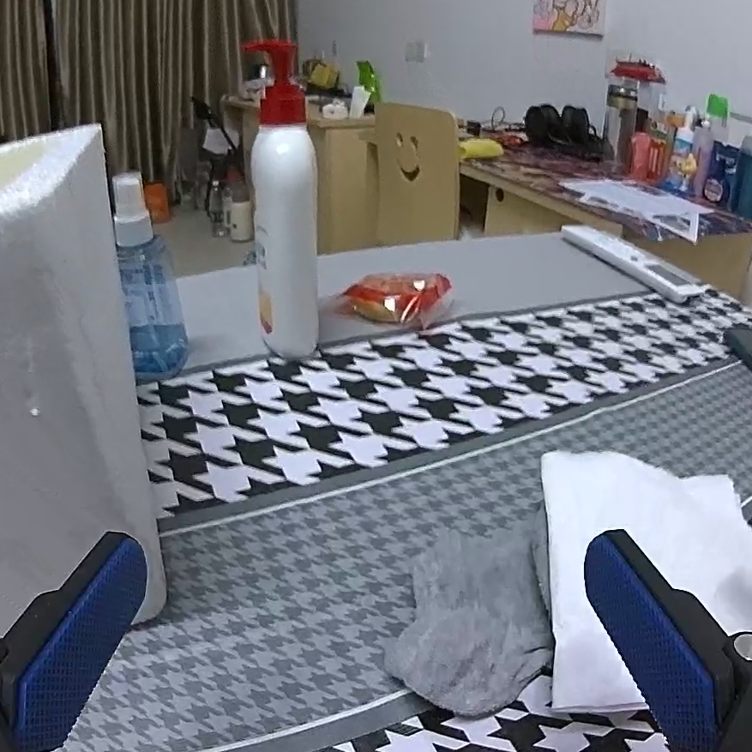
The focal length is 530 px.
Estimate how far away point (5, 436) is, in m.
0.115
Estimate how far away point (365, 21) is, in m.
2.223
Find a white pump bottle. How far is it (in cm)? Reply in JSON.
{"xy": [284, 213], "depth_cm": 29.1}
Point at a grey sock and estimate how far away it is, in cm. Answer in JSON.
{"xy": [472, 628], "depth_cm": 17.0}
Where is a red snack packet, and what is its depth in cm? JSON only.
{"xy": [395, 298], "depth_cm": 37.9}
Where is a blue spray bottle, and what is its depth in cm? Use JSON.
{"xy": [147, 290], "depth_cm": 29.4}
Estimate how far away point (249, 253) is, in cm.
247.3
